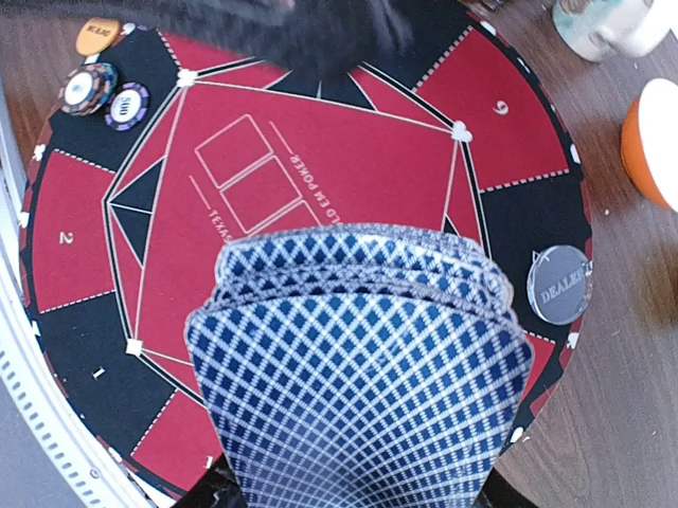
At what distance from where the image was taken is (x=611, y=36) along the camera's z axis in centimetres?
20.0

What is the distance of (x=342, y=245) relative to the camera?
0.200 feet

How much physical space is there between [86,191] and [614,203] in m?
0.440

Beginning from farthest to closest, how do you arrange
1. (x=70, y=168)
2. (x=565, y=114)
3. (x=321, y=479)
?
(x=565, y=114) > (x=70, y=168) > (x=321, y=479)

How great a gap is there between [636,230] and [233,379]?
0.351m

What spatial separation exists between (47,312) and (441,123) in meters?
0.349

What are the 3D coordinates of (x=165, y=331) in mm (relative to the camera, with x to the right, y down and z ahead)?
(-128, 58, 233)

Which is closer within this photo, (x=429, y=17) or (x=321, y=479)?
(x=321, y=479)

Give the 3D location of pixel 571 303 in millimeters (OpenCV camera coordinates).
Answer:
(177, 41, 240)

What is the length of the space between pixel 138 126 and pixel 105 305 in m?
0.138

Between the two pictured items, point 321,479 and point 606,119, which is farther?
point 606,119

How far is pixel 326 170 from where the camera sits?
238 millimetres

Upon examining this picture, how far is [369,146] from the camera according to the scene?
23.9cm

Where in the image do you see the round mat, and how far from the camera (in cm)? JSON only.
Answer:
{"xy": [265, 138], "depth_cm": 23.6}

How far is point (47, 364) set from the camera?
0.226 metres

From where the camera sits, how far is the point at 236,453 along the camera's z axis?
60 mm

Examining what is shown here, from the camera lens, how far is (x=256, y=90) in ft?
0.771

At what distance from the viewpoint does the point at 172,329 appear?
23.3 cm
